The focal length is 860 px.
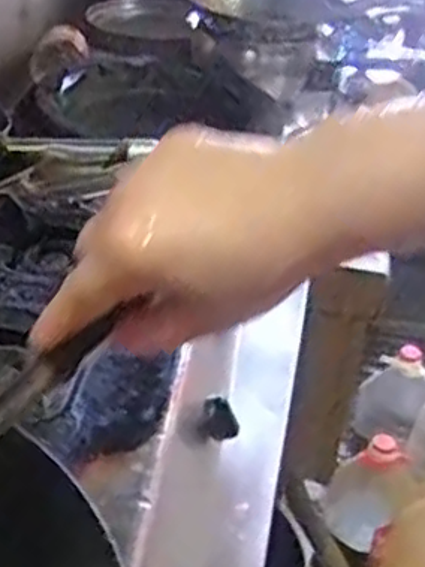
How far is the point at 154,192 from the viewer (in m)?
0.350

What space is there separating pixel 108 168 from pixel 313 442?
1.968ft

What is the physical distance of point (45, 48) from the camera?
1.719 metres

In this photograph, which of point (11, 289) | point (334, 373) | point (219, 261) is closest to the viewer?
point (219, 261)

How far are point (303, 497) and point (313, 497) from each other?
20 millimetres

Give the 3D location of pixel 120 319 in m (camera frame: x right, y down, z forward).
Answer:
(-0.042, 0.016, 0.383)

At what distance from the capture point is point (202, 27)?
175.4 cm

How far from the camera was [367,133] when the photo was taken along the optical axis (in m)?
0.339

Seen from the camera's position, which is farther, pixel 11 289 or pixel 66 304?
pixel 11 289

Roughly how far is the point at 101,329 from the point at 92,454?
0.985ft

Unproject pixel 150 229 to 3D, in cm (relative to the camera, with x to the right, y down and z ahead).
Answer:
(-2.5, -2.1, 34.2)

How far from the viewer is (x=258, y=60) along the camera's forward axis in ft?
5.730

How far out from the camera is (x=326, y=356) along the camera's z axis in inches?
55.71

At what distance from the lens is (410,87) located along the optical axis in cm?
186.2

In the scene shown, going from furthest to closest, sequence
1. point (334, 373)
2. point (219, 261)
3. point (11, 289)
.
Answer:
point (334, 373) > point (11, 289) > point (219, 261)

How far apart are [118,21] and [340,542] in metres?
1.174

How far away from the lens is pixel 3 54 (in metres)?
1.674

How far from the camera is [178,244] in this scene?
340 mm

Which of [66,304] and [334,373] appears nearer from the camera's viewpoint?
[66,304]

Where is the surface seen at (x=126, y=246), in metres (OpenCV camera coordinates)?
(-0.035, -0.015, 0.343)

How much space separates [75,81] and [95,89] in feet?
0.251

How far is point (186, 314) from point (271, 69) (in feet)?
4.769
